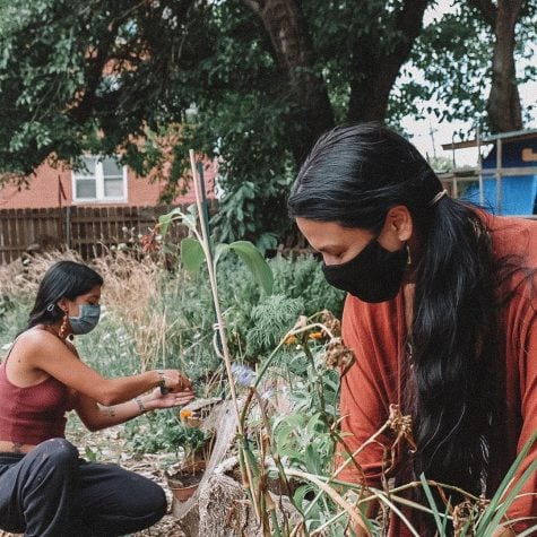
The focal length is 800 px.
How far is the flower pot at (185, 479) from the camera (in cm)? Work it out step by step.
Endpoints: (183, 464), (183, 502)
Actual span ≈ 20.4 cm
Apparent span = 502 - 464 = 38 px
Distance = focal length * actual span / apparent span = 800 * 20.4 / 38 = 429.5 cm
